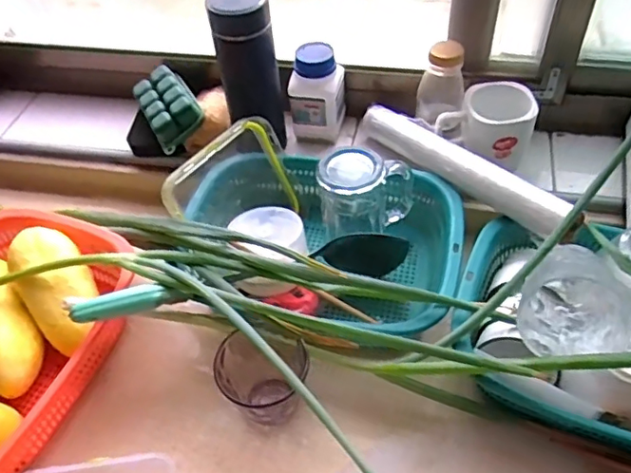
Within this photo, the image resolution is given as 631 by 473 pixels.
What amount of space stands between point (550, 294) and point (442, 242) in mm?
127

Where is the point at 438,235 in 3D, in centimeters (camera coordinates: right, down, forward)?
(14.3, -0.2, 66.2)

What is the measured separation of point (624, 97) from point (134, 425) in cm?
68.8

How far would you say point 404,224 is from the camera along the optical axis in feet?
2.281

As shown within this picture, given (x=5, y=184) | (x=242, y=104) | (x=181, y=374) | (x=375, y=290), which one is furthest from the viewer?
(x=5, y=184)

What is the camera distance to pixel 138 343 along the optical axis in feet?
2.108

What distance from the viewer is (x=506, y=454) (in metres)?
0.524

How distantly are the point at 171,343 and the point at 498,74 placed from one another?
20.51 inches

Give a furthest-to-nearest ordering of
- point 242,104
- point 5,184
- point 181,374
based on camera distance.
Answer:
point 5,184
point 242,104
point 181,374

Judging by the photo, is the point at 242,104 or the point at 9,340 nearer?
the point at 9,340

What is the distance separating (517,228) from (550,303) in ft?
0.295

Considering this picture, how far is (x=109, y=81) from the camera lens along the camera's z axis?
101.5 centimetres

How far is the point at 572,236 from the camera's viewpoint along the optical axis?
57.9cm

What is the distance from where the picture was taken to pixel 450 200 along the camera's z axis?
2.123 feet

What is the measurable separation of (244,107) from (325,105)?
0.102 metres

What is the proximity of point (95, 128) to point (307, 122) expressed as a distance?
0.435 metres

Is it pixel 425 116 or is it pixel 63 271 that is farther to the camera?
pixel 425 116

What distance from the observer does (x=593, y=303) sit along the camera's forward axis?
0.540m

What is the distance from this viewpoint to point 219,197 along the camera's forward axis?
2.365ft

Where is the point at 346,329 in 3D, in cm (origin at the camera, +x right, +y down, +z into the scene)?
(2.9, 8.6, 53.0)

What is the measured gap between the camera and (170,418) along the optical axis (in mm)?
592

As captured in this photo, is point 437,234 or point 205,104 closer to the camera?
point 437,234

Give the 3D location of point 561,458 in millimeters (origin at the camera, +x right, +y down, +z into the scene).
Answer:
(223, 201, 518)
